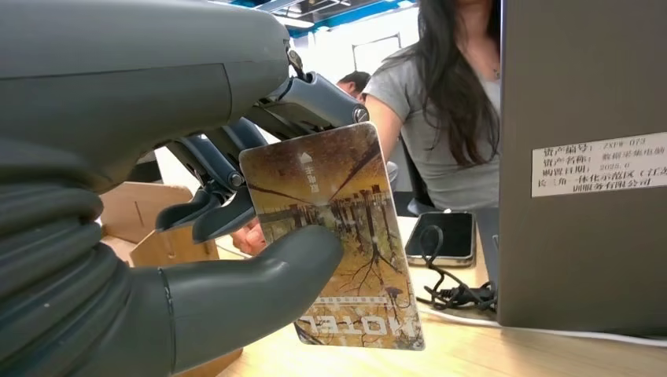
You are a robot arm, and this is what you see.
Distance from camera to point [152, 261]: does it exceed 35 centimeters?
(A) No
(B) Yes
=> A
